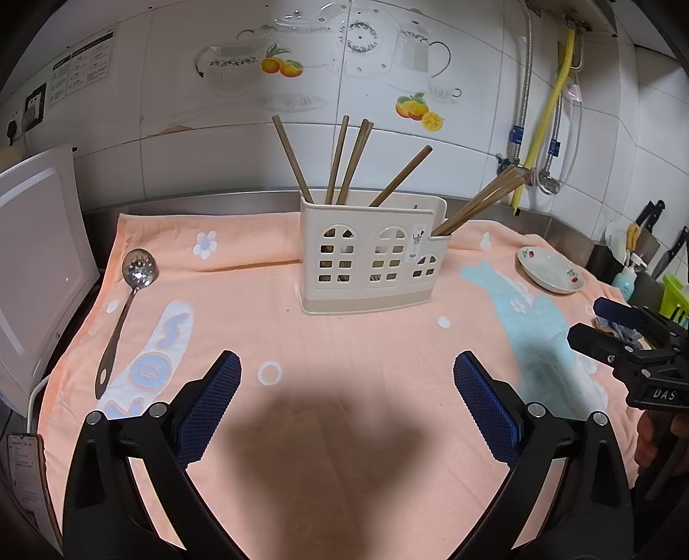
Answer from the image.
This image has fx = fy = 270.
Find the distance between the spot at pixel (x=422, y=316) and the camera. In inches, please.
I'd say 13.9 inches.

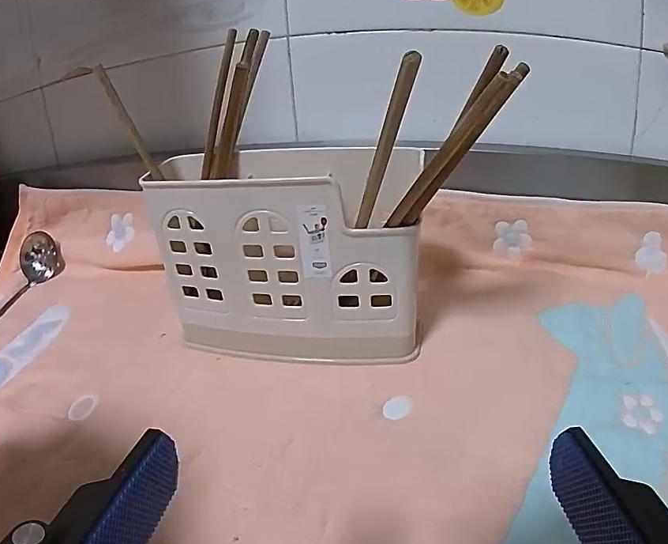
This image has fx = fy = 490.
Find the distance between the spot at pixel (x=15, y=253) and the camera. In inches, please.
I'd say 20.9 inches.

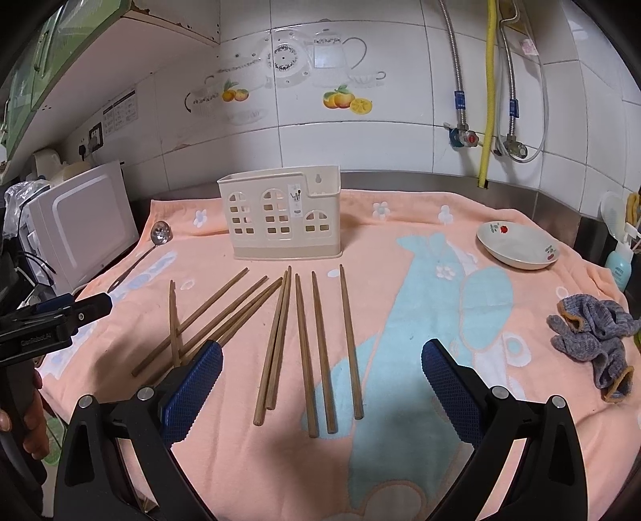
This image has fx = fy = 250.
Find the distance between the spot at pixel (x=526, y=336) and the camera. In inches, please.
I'd say 8.3 inches.

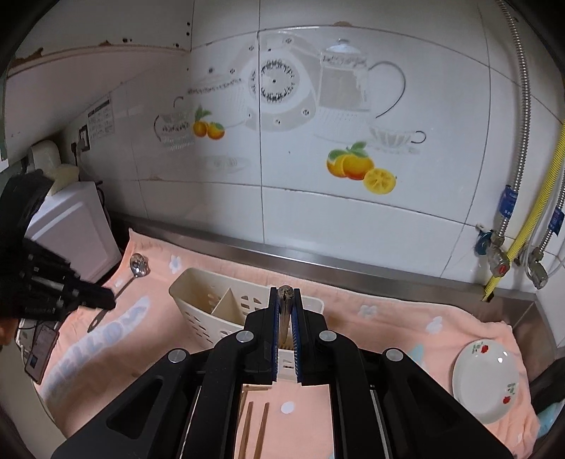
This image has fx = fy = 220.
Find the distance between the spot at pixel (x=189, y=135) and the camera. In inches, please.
I'd say 12.7 inches.

